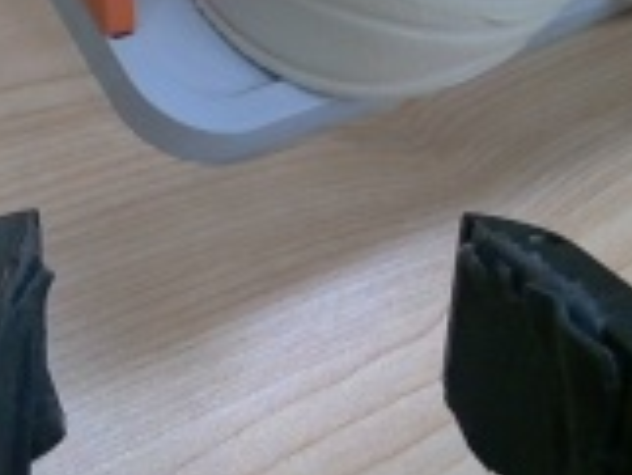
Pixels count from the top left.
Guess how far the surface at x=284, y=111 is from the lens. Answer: 19.0 cm
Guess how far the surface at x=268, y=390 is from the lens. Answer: 17.3 cm
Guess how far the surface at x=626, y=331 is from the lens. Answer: 7.9 cm
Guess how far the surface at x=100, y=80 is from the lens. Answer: 18.6 cm
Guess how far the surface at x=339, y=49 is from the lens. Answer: 18.1 cm
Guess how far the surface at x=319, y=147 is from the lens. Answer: 20.6 cm
